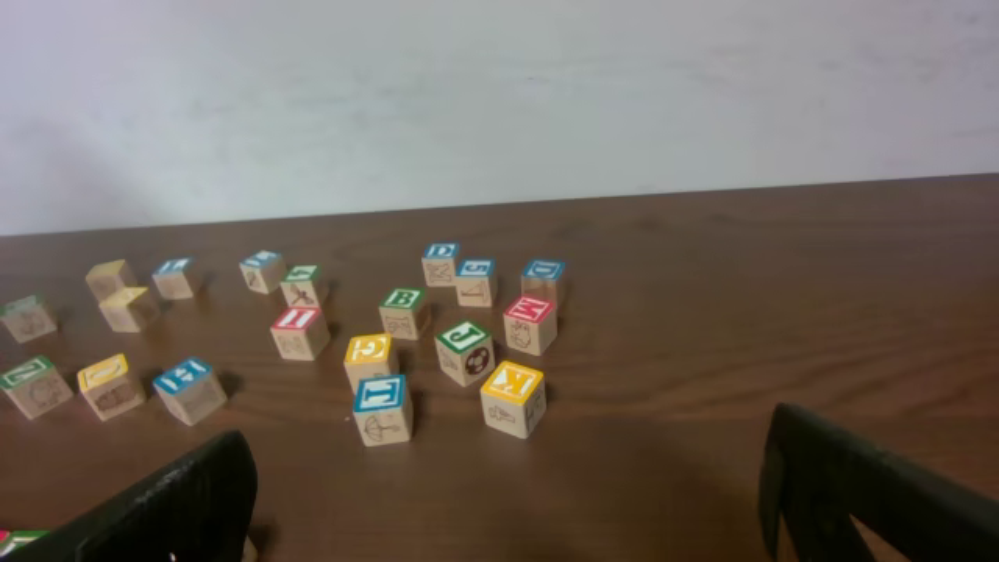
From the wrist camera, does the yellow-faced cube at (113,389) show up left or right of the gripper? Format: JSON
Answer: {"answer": "left"}
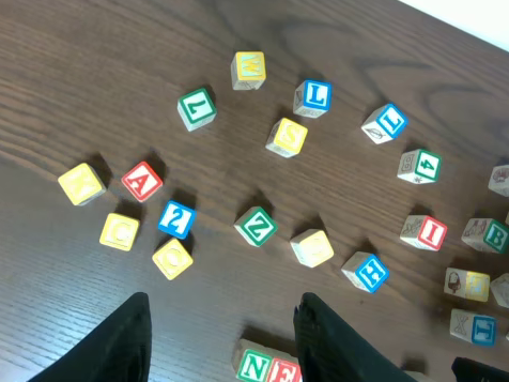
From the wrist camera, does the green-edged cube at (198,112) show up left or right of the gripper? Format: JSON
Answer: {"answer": "left"}
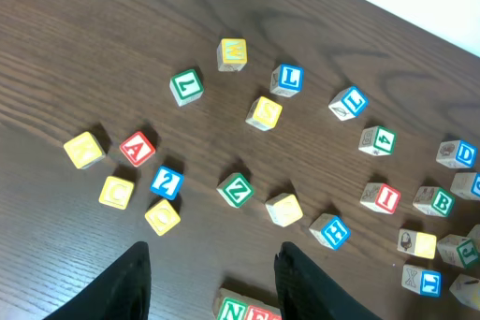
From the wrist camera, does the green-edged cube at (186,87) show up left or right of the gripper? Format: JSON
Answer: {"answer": "left"}
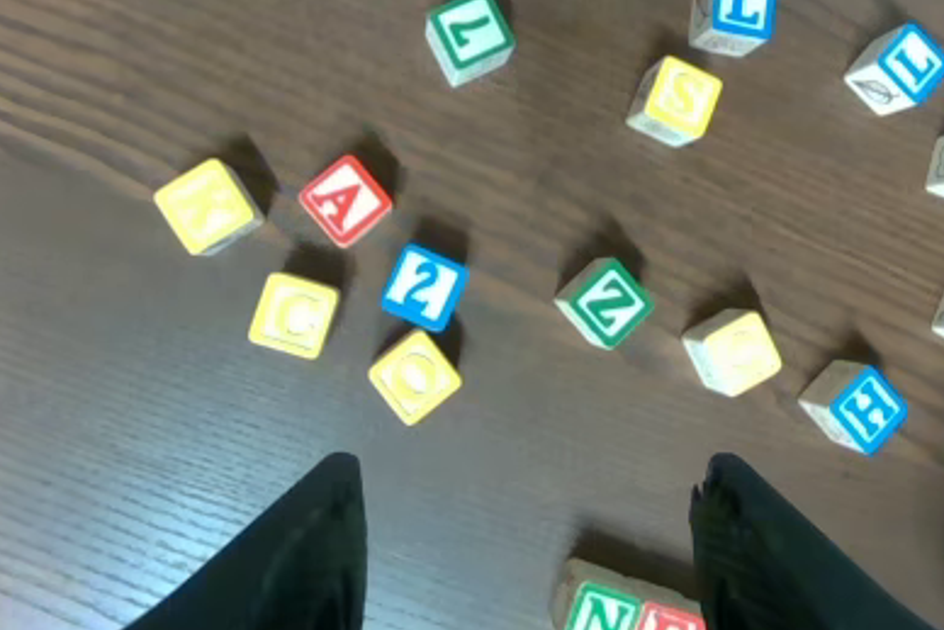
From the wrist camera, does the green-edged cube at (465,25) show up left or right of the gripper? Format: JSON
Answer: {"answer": "left"}
